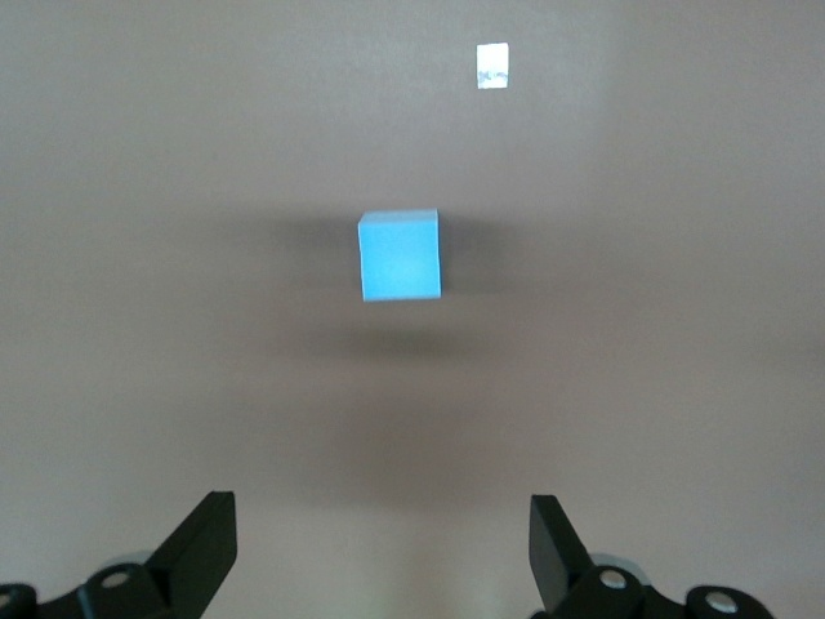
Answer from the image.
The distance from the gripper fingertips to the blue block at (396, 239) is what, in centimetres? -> roughly 24.1 cm
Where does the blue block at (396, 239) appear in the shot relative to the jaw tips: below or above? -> above
